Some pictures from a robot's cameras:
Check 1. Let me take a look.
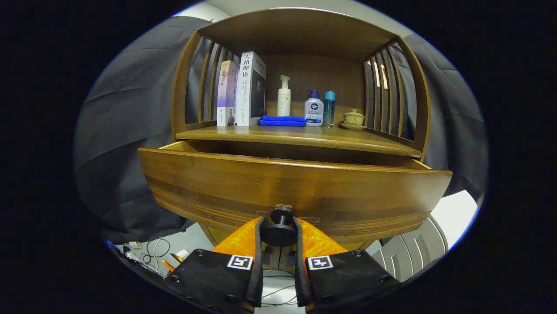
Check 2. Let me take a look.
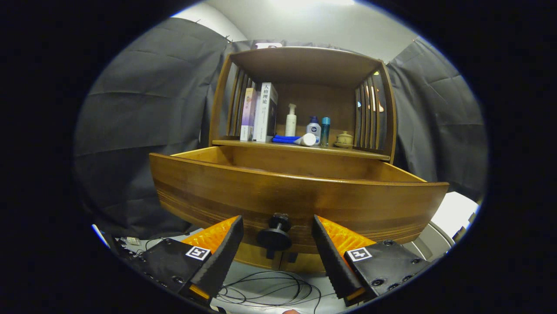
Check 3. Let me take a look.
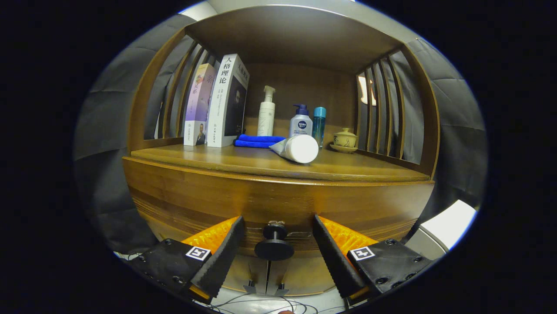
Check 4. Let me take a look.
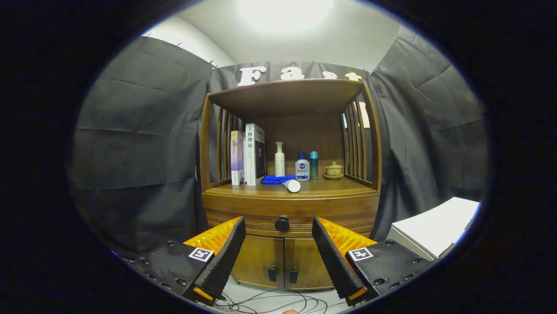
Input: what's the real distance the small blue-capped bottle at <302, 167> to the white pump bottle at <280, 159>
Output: approx. 103 mm
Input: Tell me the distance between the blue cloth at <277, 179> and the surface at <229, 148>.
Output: approx. 250 mm
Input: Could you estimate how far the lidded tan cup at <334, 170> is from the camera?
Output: approx. 579 mm
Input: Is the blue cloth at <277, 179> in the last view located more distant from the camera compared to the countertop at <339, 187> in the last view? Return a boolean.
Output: true
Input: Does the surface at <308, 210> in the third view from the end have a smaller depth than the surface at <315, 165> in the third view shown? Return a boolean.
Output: true
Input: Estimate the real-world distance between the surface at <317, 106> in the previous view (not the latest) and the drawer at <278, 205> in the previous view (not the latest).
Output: approx. 443 mm
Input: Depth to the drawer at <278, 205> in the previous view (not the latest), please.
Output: approx. 136 mm
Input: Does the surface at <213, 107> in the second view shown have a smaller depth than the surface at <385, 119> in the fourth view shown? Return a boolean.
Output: true
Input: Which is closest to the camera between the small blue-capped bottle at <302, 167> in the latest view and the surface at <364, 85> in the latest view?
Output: the surface at <364, 85> in the latest view
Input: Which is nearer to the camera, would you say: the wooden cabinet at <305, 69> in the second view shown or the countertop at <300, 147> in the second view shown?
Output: the countertop
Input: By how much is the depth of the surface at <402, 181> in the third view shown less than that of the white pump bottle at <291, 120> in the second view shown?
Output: 437 mm
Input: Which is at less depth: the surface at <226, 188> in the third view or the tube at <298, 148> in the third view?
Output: the surface at <226, 188> in the third view
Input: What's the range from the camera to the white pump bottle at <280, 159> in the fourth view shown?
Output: approx. 616 mm
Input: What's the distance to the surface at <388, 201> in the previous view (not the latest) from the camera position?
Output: approx. 139 mm
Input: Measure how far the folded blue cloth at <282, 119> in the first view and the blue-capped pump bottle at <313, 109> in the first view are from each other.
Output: approx. 111 mm
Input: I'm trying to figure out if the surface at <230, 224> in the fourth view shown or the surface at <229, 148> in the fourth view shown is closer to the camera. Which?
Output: the surface at <230, 224> in the fourth view shown
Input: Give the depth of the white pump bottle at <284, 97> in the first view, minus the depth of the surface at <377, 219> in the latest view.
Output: -515 mm
